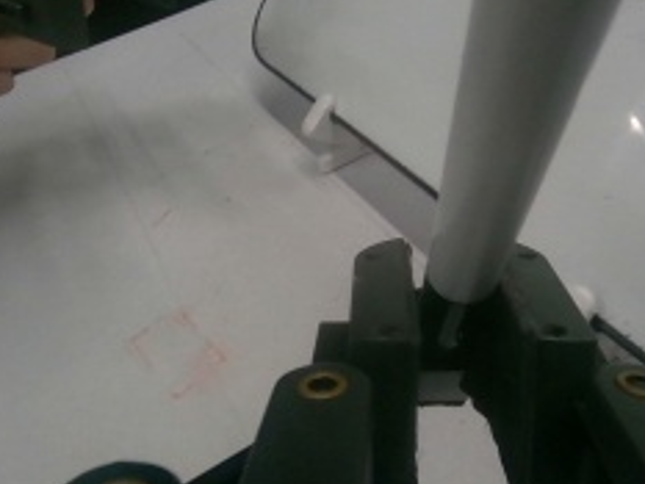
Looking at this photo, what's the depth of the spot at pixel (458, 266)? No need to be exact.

Roughly 8 centimetres.

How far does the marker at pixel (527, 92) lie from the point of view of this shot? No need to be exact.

Roughly 5 centimetres.

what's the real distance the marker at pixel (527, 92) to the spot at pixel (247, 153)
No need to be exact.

Roughly 30 centimetres.

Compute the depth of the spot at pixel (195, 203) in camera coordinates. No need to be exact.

Roughly 33 centimetres.

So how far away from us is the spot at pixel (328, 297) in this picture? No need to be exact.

Roughly 25 centimetres.

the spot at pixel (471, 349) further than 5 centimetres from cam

Yes.

